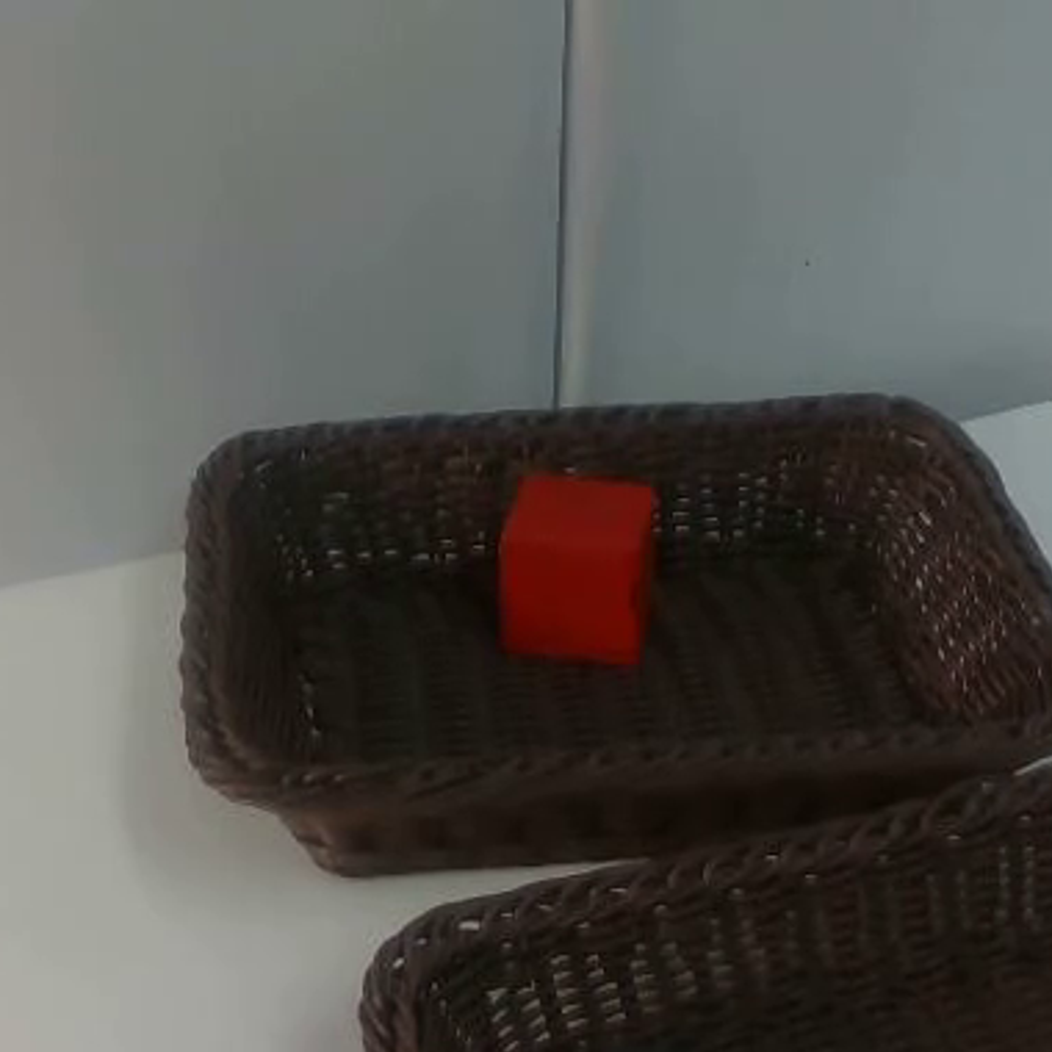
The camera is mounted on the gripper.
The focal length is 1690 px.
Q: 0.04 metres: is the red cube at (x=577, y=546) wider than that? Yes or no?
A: Yes
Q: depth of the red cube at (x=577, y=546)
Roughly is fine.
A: 59 centimetres
